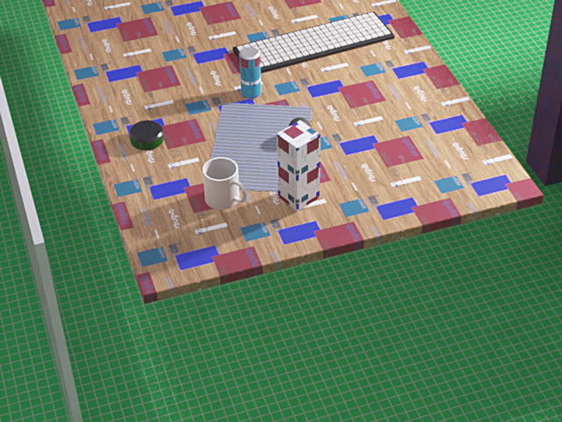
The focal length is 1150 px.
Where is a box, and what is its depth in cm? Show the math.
Location: (299, 165)
Opposite edges: (298, 121), (298, 209)
Size in the image = 209 - 121 = 88 px
True size ≈ 21.2 cm
Distance = focal length · true size / size in the image = 1150 · 21.2 / 88 = 277.0 cm
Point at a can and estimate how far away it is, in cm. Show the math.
Location: (146, 134)
Opposite edges: (129, 135), (162, 135)
Size in the image = 162 - 129 = 33 px
True size ≈ 8.3 cm
Distance = focal length · true size / size in the image = 1150 · 8.3 / 33 = 289.2 cm
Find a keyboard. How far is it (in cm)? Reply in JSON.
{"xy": [319, 41], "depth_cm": 318.3}
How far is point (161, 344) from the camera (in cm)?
365.4
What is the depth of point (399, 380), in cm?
354.0
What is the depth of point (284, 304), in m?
3.770
